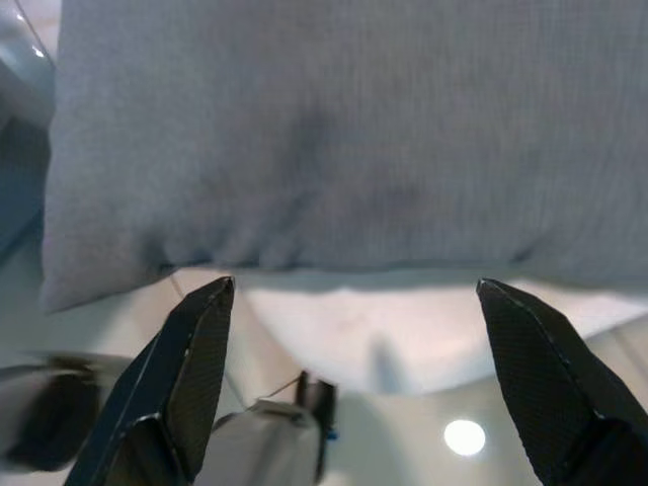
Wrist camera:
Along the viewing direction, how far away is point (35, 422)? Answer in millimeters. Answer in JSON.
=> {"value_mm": 346}
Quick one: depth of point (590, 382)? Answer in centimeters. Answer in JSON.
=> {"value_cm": 7.2}
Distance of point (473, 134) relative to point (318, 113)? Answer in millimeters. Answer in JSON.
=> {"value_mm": 59}
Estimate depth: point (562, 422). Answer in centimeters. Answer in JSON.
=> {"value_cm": 7.5}
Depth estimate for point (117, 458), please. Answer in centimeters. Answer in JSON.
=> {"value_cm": 6.3}
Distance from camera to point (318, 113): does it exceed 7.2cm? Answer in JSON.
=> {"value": true}
